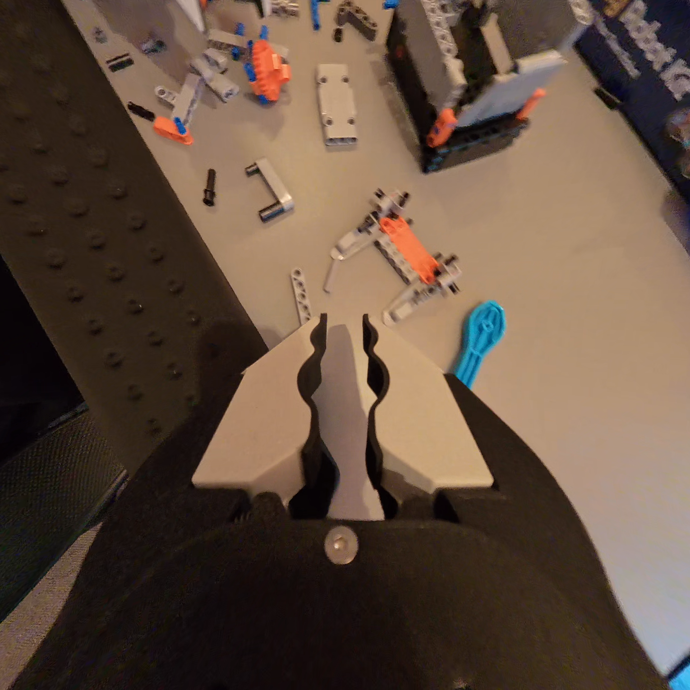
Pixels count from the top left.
Find the depth of the thin grey beam at [302, 294].
Options: 409 millimetres | 595 millimetres | 281 millimetres | 193 millimetres
Answer: 193 millimetres
Find the depth of the spot at [246, 284].
Options: 361 millimetres | 193 millimetres | 103 millimetres | 55 millimetres
Answer: 193 millimetres
Find the depth of the spot at [406, 408].
Options: 81 millimetres | 121 millimetres
Answer: 81 millimetres
Find the depth of the spot at [657, 26].
Options: 315 millimetres | 200 millimetres
Answer: 200 millimetres
Find the depth of the spot at [334, 356].
Options: 44 millimetres | 93 millimetres | 195 millimetres | 21 millimetres
Answer: 195 millimetres
Find the depth of the spot at [652, 345].
Options: 637 millimetres | 1077 millimetres | 223 millimetres | 377 millimetres
Answer: 223 millimetres
Tell which is farther away: the spot at [321, 571] or the spot at [676, 34].
Options: the spot at [321, 571] | the spot at [676, 34]
Answer: the spot at [676, 34]
